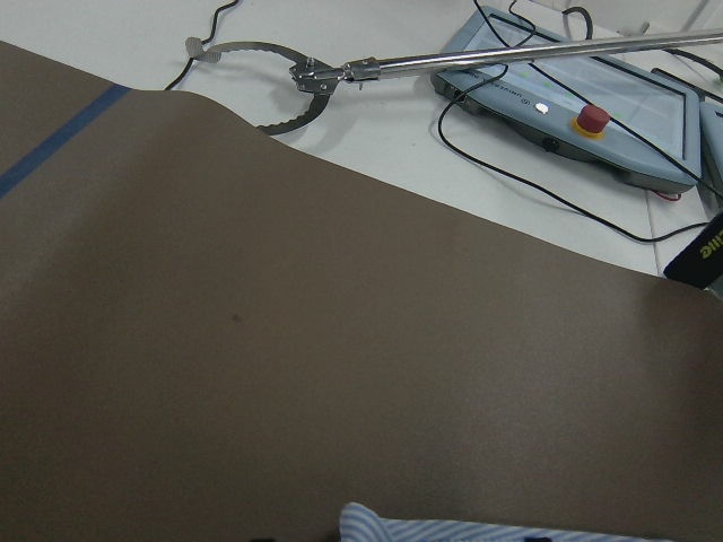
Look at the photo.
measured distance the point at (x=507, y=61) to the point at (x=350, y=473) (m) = 0.510
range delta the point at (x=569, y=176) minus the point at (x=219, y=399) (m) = 0.342
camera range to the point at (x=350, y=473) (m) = 0.186
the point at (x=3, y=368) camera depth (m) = 0.181
